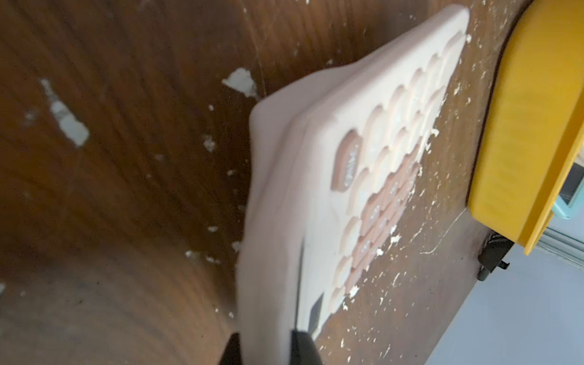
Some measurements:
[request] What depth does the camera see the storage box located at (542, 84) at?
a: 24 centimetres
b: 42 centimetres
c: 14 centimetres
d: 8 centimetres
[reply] a
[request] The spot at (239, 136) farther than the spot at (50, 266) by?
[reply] 3 centimetres
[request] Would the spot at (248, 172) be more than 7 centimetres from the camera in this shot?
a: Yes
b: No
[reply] a
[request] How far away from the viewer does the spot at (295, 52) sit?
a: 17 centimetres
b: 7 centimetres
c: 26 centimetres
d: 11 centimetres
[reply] d
